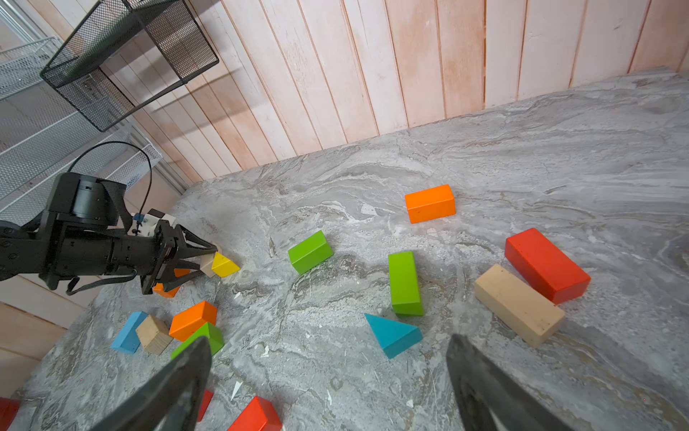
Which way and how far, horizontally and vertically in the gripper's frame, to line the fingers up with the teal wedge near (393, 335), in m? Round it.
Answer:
0.06 metres right; 0.12 metres down
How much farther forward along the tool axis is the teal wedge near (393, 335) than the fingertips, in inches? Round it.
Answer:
4 inches
